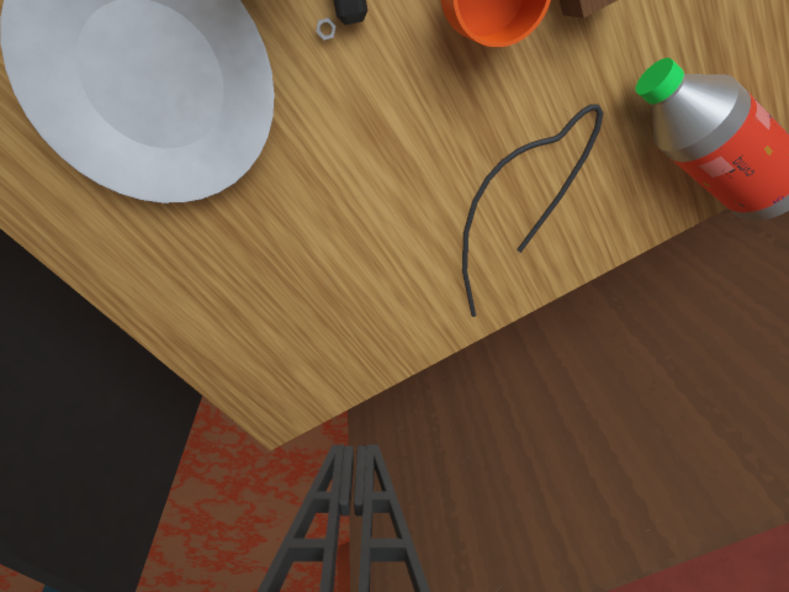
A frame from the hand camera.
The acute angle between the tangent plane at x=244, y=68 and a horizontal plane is 25°.
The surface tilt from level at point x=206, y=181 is 25°.
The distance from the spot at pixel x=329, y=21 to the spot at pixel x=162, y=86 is 135 mm.
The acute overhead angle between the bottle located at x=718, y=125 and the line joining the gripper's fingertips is 34°.
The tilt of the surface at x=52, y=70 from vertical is 65°.
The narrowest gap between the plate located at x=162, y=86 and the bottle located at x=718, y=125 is 275 mm.
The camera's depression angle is 57°.
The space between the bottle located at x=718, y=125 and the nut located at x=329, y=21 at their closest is 232 mm.
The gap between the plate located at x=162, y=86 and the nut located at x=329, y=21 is 39 mm.
